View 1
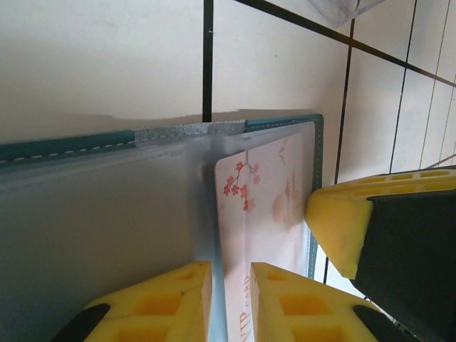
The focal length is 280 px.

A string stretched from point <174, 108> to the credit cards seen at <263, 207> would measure 2.1 inches.
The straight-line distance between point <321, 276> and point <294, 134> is 4.1 inches.
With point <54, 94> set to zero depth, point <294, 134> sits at 2.5 inches.
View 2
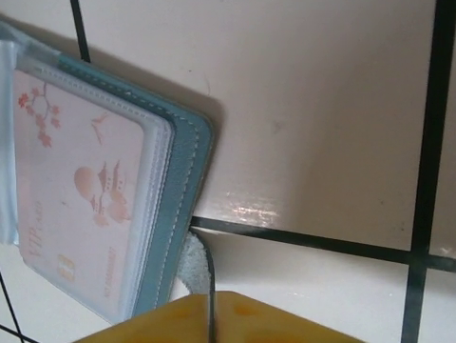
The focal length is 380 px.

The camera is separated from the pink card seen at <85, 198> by 5.1 inches.
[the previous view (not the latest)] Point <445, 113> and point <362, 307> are 15.1 inches apart.
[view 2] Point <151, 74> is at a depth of 4.4 inches.
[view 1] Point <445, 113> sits 13.5 inches from the camera.
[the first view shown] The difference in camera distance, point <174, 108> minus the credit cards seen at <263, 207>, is -1.1 inches.
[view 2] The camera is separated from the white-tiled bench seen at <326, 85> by 3.6 inches.
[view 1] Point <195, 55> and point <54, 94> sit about 1.7 inches from each other.
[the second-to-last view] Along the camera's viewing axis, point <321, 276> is 7.0 inches out.
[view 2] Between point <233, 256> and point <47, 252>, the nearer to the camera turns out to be point <233, 256>.
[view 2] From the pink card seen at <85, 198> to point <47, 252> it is 1.7 inches.
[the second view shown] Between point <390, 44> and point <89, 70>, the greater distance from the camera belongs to point <89, 70>.
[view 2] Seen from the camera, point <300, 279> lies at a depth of 4.4 inches.
